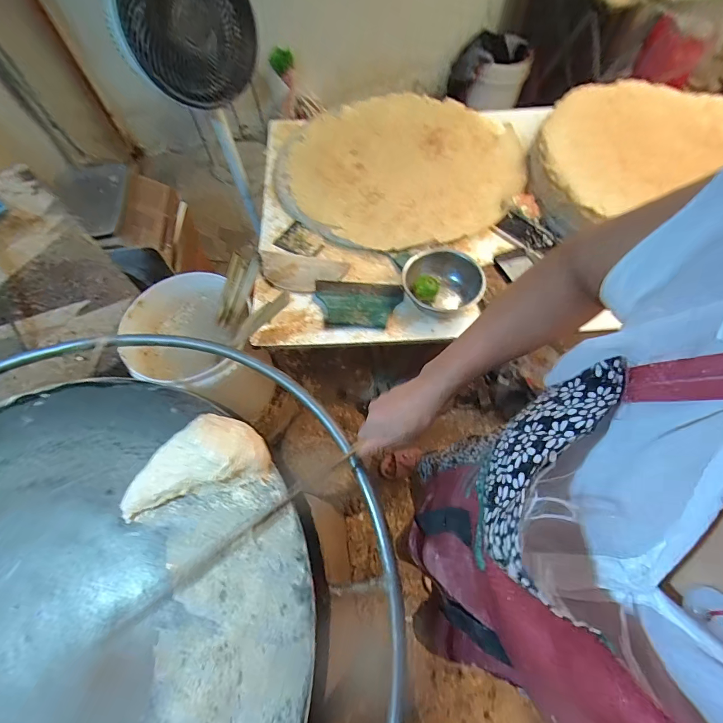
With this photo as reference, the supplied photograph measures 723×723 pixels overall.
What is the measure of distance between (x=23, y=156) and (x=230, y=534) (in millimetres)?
1653

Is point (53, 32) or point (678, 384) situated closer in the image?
point (678, 384)

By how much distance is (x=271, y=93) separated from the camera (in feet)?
6.64

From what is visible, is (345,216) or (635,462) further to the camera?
(345,216)

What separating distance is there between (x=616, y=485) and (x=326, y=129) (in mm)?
1128

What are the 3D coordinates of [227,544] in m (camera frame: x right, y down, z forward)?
(-0.159, 0.217, 0.447)

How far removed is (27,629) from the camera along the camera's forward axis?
41.1 cm

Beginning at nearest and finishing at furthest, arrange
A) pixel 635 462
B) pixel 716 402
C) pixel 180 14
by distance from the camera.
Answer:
pixel 716 402, pixel 635 462, pixel 180 14

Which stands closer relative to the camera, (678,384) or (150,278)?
(678,384)

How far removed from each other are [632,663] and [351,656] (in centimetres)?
104.0

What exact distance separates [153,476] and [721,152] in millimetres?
1398

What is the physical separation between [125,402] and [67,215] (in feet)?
1.50

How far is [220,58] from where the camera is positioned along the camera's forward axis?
913 mm

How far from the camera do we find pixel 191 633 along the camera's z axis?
408 mm

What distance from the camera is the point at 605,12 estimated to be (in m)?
1.81

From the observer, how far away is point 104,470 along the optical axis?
1.624ft

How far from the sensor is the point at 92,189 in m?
1.16

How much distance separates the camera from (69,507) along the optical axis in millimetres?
474

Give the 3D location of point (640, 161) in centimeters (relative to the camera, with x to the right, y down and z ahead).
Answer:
(69.0, -49.5, 93.1)

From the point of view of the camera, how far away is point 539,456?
24.0 centimetres

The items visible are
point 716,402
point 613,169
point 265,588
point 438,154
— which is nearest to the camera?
point 716,402

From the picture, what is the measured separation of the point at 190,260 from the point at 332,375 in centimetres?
75.9

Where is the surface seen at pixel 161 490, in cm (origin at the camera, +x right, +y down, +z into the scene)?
(-24.3, 15.6, 45.6)
